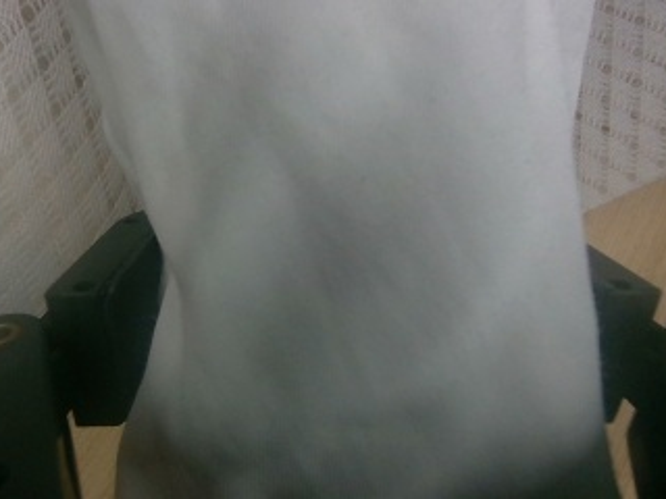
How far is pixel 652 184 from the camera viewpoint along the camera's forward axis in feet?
0.490

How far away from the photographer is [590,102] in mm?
147

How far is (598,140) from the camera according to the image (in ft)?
0.481

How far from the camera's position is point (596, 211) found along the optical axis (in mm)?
143

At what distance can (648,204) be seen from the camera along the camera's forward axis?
0.148 m
